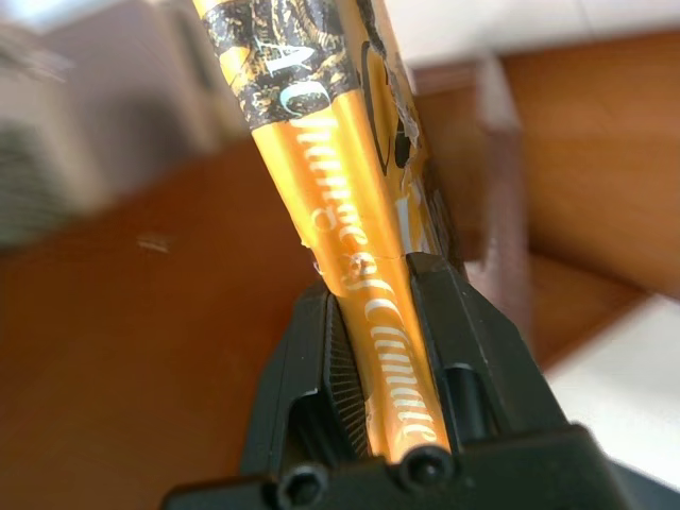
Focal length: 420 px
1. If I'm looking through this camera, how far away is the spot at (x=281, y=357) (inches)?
3.0 inches from the camera.
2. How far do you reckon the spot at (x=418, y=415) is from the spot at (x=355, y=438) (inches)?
~0.8 inches
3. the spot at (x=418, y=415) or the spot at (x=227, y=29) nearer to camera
The spot at (x=227, y=29) is the nearer one.
